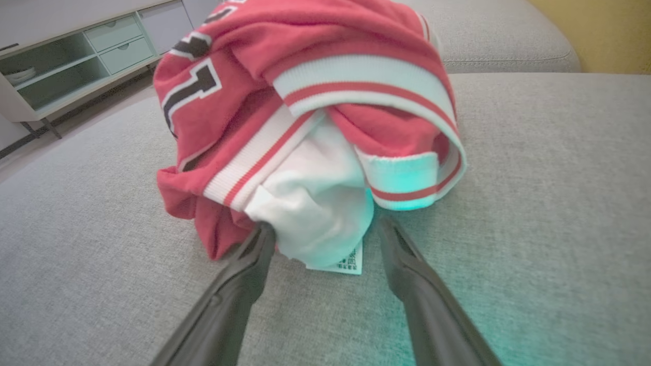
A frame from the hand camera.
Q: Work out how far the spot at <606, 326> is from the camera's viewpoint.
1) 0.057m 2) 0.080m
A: 2)
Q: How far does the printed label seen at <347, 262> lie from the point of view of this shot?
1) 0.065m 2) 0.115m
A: 2)
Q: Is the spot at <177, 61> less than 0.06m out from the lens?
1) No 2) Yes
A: 1)
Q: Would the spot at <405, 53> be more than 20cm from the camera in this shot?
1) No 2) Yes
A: 1)
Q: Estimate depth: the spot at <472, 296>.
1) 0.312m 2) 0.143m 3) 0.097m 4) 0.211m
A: 3)
